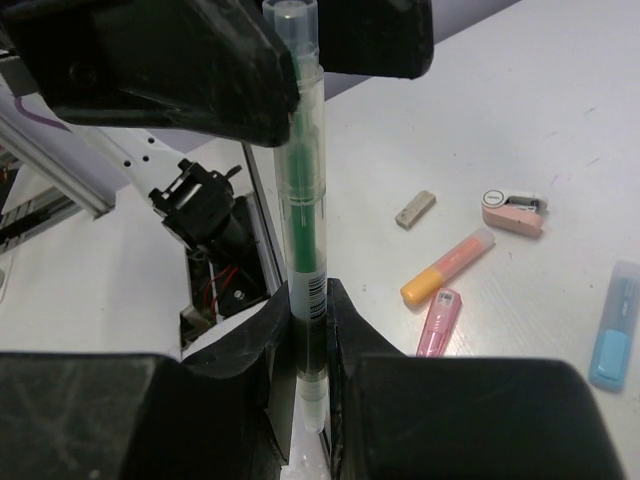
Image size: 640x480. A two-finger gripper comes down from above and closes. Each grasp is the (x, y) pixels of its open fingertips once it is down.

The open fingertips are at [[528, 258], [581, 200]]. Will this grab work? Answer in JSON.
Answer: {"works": false, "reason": "slips"}

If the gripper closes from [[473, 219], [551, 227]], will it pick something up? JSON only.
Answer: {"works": true}

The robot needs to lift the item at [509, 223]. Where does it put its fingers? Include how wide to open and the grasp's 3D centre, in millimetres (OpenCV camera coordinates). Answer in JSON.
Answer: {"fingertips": [[505, 247], [525, 187]], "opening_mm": 85, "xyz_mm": [205, -23, 427]}

